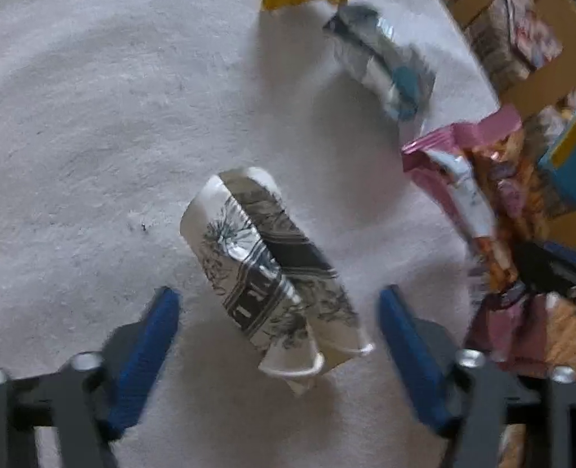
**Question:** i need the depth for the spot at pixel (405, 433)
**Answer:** Its depth is about 16.6cm.

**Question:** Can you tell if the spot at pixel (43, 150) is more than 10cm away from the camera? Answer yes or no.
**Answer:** Yes

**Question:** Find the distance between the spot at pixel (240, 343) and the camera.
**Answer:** Its depth is about 15.3cm.

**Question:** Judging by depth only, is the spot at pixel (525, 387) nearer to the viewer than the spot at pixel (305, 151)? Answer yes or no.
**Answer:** Yes

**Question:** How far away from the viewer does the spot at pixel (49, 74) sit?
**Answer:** About 14.7cm.

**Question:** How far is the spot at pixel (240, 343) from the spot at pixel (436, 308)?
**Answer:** That's roughly 11.1cm.

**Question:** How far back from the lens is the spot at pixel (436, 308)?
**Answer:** Approximately 18.4cm.

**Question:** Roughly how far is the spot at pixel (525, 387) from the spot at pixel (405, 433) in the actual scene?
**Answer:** Roughly 12.2cm in a straight line.

